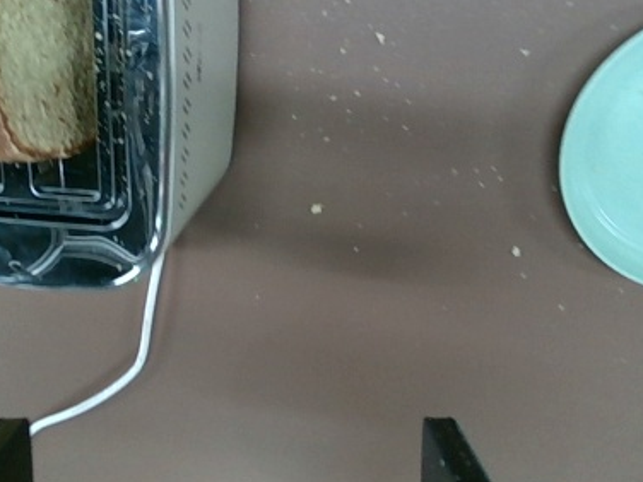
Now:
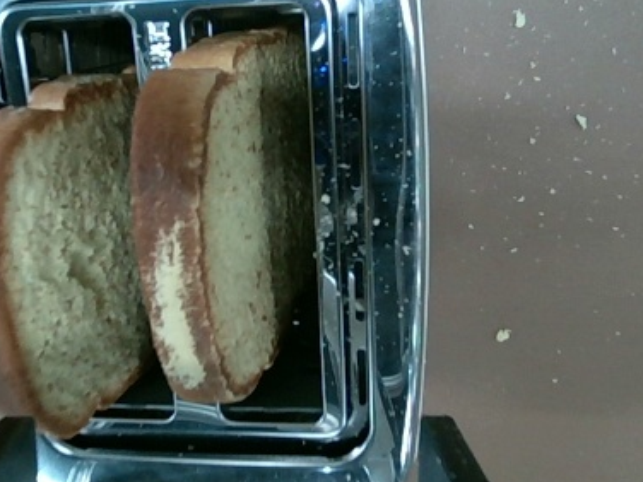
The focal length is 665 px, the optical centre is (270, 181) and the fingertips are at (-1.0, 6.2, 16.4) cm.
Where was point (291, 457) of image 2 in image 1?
[78, 222]
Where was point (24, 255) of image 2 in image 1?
out of view
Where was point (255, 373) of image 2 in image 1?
[46, 149]
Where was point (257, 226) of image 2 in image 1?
[57, 53]
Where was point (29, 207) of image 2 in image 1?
out of view
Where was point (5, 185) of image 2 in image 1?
out of view
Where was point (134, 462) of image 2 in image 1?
out of view
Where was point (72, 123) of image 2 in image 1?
out of view
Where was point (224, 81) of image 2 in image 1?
out of view
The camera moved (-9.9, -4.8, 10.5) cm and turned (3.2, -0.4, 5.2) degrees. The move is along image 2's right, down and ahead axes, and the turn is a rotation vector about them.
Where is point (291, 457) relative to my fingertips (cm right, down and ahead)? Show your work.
Match in image 1: (78, 222)
Lens distortion: small
With the camera's turn undone = (78, 222) rotated by (-3.2, 0.4, -5.2) degrees = (88, 276)
Shift in x = 88 - 291 = -203 px
Pixels from centre = 88 - 270 = -182 px
Depth = (focal length * move right - pixels from centre * move ahead) / shift = (665 * (-9.9) - (-182) * 10.5) / (-203) = (-6583.5 - (-1911)) / (-203) = -4672.5 / (-203) = 23.0 cm
Right of the camera = (x - centre x) * depth / focal length = (291 - 270) * 23.0 / 665 = 0.7 cm
Down from the camera = (y - centre y) * depth / focal length = (457 - 181) * 23.0 / 665 = 9.5 cm
From the fingertips = (right, down, depth) - fingertips = (0.7, 9.5, 23.0) - (-1.0, 6.2, 16.4) = (1.7, 3.3, 6.6) cm
Between the fingers? no
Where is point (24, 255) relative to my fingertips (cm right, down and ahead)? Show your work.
Match in image 1: out of view, so can't triangulate
Depth: about 18.0 cm
Right of the camera = (x - centre x) * depth / focal length = (24 - 270) * 18.0 / 665 = -6.7 cm
Down from the camera = (y - centre y) * depth / focal length = (255 - 181) * 18.0 / 665 = 2.0 cm
From the fingertips = (right, down, depth) - fingertips = (-6.7, 2.0, 18.0) - (-1.0, 6.2, 16.4) = (-5.7, -4.2, 1.6) cm
Between the fingers? no
